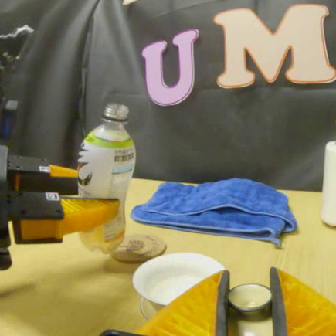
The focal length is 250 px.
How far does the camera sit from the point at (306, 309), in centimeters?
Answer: Close to 8.2 cm.
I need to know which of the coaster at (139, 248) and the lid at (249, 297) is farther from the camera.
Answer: It would be the coaster.
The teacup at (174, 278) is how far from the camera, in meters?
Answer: 0.214 m.
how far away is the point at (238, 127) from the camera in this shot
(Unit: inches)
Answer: 31.1 in.
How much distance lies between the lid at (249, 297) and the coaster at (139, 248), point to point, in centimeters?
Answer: I'd say 31.2 cm.
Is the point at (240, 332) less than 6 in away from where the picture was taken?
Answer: Yes
